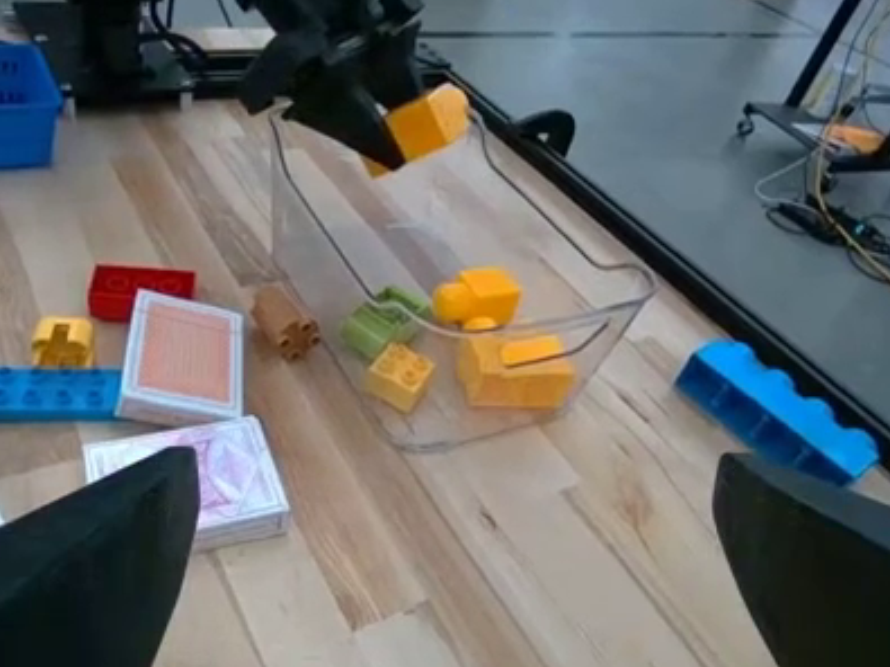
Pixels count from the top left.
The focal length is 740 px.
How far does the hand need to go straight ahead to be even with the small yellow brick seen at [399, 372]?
Approx. 28.4 centimeters
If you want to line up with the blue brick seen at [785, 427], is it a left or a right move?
Right
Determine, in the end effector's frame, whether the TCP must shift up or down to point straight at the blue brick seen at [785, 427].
Down
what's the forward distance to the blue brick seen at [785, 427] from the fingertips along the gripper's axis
Approx. 34.0 centimeters
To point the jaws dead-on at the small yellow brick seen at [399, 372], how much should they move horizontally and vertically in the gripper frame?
Left: 0.8 centimeters and down: 9.9 centimeters
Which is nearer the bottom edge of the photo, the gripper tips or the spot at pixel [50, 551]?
The spot at pixel [50, 551]
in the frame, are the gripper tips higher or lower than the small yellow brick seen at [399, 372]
Lower
